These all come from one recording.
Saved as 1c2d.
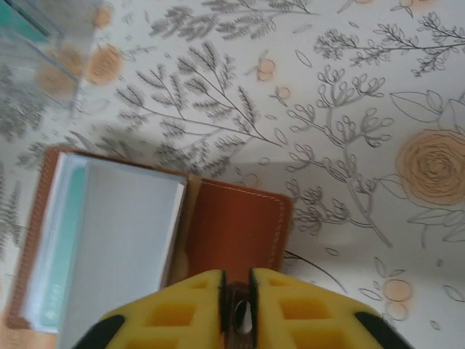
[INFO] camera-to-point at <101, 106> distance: 8 inches
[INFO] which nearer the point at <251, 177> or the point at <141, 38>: the point at <251, 177>
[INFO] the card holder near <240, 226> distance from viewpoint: 6 inches
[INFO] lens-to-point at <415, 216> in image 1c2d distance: 6 inches
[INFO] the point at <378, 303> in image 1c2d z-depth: 6 inches
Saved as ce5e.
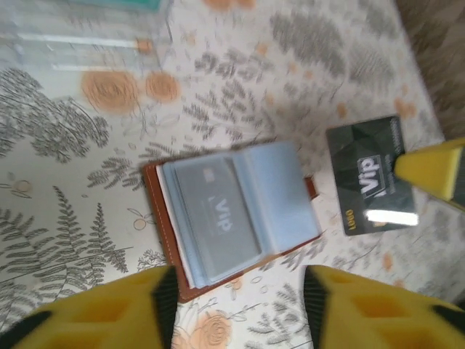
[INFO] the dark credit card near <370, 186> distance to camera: 8 inches
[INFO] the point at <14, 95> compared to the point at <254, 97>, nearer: the point at <14, 95>
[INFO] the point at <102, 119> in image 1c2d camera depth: 8 inches
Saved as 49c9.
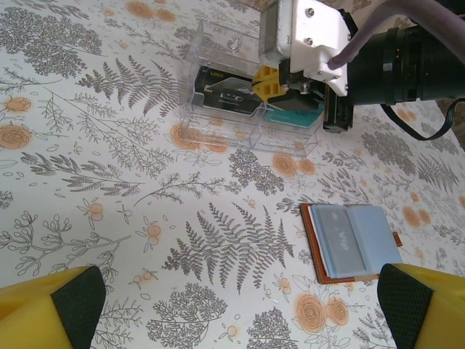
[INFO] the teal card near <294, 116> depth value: 16 inches
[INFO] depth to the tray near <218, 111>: 14 inches
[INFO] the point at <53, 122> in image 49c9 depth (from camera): 11 inches
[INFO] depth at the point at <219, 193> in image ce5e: 9 inches
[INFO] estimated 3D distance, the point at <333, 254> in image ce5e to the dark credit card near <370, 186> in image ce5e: 5 inches
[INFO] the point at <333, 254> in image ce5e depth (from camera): 12 inches
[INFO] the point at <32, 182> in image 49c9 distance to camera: 10 inches
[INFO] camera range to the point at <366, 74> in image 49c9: 9 inches
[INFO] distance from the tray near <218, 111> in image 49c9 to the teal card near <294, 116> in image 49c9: 4 inches
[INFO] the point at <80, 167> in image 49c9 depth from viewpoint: 11 inches
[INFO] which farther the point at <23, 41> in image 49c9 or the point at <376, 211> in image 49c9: the point at <376, 211> in image 49c9
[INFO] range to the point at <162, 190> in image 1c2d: 5 inches
